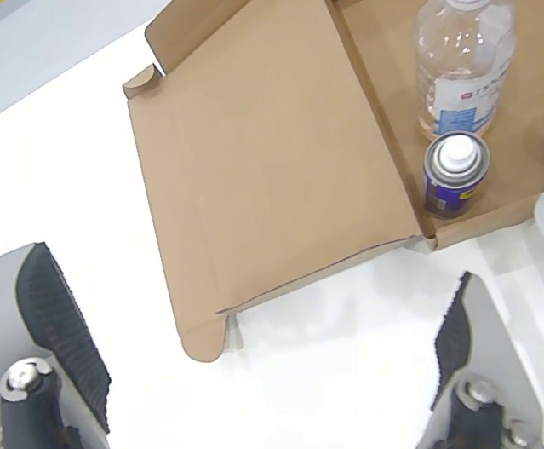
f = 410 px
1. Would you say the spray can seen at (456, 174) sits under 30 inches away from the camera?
yes
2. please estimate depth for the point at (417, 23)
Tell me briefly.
Depth: 11 inches.
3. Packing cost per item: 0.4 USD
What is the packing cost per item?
The packing cost is 0.4 USD per item.
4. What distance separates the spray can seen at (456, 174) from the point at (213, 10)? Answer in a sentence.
It's about 13 inches.
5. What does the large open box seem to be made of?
It seems to be made of brown cardboard.
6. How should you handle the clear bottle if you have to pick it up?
I should grip it gently but firmly around its body and keep it upright, since it may deform if squeezed and seems to have some liquid in it.
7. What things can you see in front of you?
I can see an open box with a flat lid, a clear bottle with a label, a small blue-purple can with a white top, and a white surface, with my gripper's fingers at the edges.
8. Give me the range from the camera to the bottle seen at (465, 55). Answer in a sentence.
I'd estimate 11 inches.
